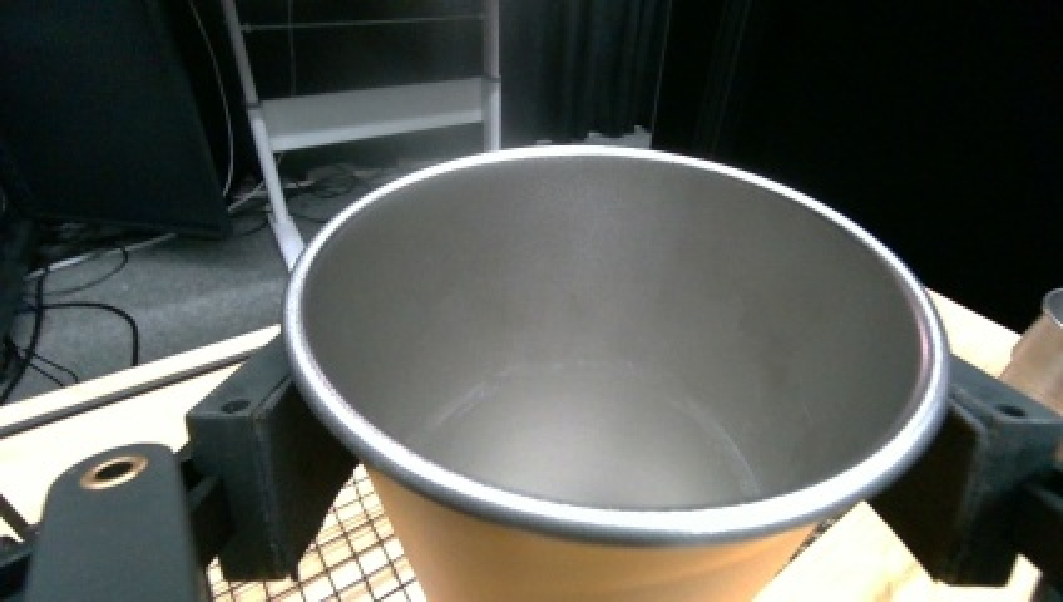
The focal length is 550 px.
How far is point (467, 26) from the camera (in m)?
1.837
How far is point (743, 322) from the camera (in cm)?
9.5
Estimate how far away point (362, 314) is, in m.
0.081
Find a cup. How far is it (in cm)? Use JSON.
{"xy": [615, 377], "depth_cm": 12.3}
